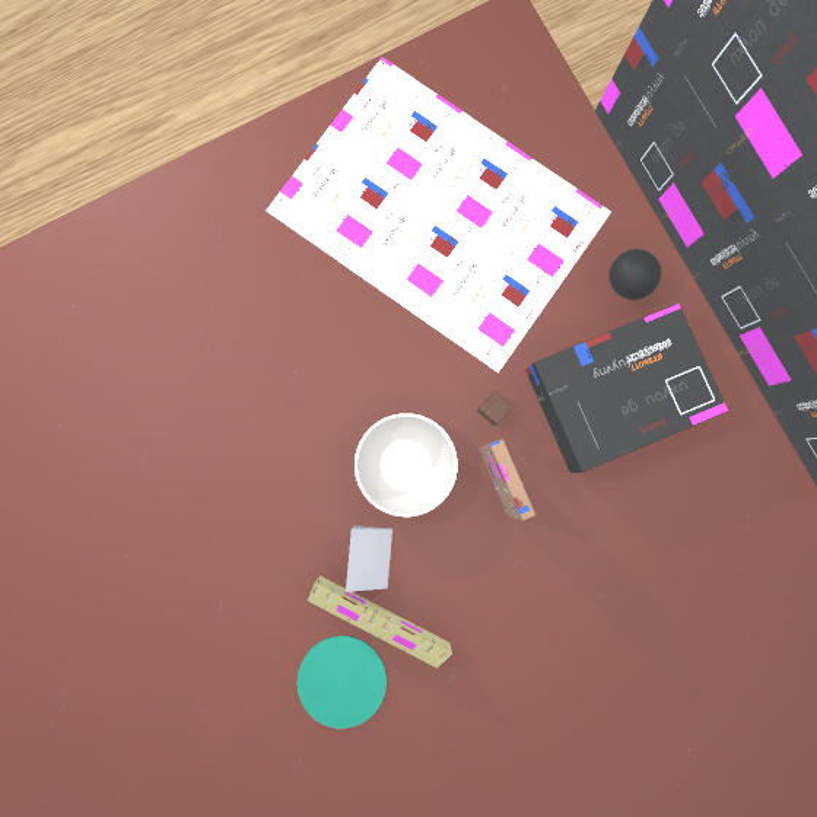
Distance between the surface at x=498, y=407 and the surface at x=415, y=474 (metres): 0.107
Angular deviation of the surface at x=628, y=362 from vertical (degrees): 90
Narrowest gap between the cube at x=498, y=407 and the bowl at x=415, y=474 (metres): 0.043
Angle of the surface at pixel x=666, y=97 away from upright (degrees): 0
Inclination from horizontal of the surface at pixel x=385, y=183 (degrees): 0
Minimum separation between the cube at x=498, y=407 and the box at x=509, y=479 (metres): 0.018
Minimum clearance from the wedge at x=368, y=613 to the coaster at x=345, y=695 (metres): 0.009
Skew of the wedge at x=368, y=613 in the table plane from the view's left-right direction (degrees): 27
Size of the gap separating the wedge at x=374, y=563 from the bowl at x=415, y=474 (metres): 0.024
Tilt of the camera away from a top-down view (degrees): 6
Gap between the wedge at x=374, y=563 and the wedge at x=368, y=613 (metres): 0.004
